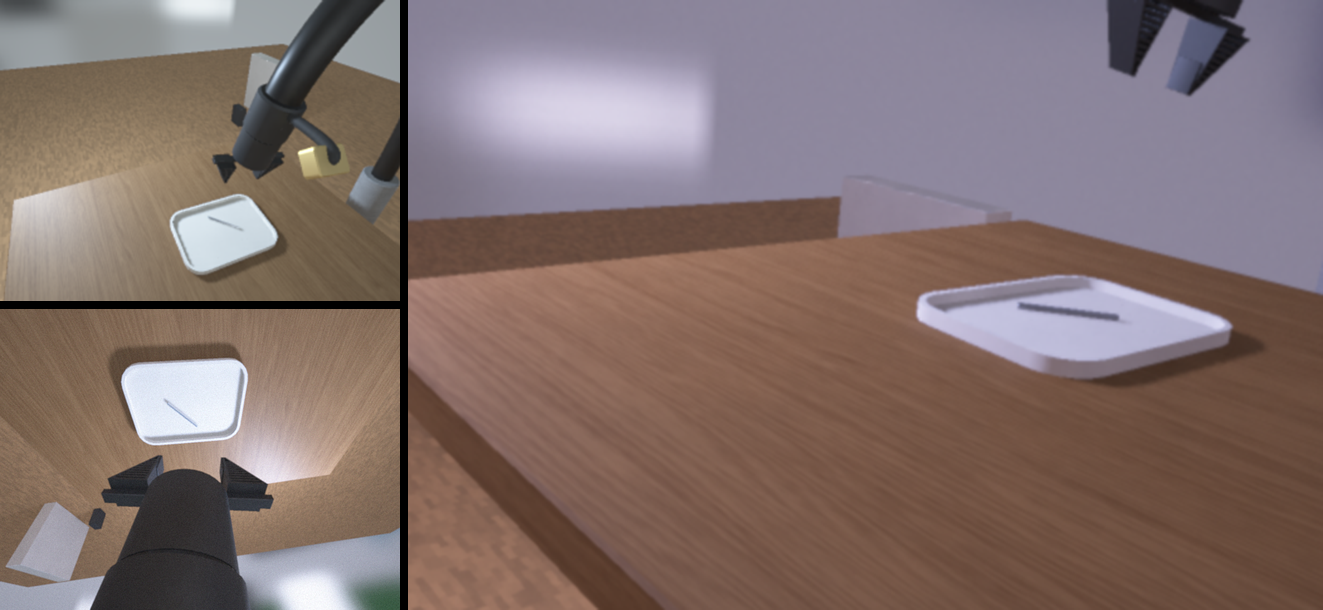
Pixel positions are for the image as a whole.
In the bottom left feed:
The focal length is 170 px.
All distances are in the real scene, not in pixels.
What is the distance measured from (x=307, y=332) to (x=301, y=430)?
0.630 ft

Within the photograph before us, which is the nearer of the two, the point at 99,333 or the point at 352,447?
the point at 99,333

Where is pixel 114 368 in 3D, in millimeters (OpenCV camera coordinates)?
(-130, -138, 256)

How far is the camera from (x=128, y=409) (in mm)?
303

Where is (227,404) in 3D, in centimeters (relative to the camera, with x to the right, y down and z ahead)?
(5.1, -10.3, 31.3)

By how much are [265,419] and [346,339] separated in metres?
0.16

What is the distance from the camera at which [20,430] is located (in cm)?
30.8

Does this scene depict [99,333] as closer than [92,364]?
Yes

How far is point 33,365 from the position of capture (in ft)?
0.79

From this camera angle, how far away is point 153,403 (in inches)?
11.65

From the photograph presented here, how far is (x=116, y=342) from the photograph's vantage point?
0.768ft

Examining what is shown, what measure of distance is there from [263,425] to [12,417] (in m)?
0.47

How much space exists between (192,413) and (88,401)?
0.18 metres

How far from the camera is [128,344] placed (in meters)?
0.24

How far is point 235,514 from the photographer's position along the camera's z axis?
2.60 meters

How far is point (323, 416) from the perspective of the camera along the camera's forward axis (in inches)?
14.16

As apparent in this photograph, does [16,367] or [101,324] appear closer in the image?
[101,324]
